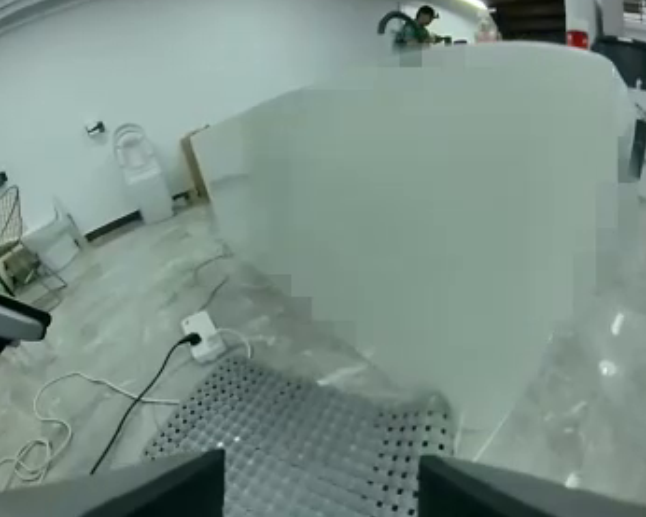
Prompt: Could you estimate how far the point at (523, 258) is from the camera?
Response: 26.3 cm

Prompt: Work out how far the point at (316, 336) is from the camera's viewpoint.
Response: 73.5 cm

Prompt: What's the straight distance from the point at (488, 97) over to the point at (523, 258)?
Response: 16.2 cm

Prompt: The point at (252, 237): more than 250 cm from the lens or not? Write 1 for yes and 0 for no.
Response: 0

